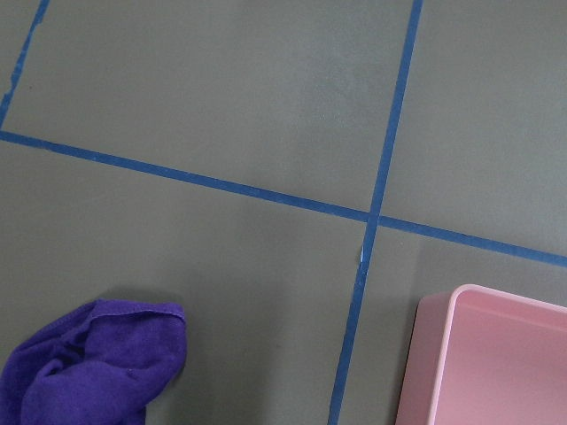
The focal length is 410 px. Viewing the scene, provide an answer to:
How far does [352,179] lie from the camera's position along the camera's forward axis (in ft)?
1.359

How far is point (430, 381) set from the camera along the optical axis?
298 millimetres

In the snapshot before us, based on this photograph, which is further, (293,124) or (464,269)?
(293,124)

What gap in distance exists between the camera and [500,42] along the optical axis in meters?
0.438

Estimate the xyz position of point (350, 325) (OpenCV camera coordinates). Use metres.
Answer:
(0.062, 0.108, 0.389)

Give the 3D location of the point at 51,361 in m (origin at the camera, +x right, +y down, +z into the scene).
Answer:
(-0.207, 0.134, 0.363)

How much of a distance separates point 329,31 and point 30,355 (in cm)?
43.7

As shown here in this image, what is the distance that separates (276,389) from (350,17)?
15.40 inches

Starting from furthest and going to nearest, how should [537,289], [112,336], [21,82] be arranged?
[21,82] > [537,289] > [112,336]

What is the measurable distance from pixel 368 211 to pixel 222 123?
6.91 inches

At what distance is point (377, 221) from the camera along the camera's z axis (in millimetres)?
406

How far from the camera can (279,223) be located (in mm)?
407

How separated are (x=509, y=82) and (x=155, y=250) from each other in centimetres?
40.4

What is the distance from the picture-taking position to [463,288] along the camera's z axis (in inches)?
11.41

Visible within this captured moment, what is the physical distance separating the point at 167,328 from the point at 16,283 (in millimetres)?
163

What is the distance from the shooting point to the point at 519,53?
1.430 ft

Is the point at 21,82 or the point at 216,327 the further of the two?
the point at 21,82

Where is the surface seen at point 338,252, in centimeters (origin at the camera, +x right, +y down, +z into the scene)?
(5.3, 4.1, 40.1)

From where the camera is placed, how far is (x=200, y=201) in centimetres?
41.3

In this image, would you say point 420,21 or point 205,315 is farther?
point 420,21

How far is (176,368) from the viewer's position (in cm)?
36.7

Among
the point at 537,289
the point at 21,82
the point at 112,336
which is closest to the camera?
the point at 112,336

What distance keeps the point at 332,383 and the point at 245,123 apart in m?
0.270
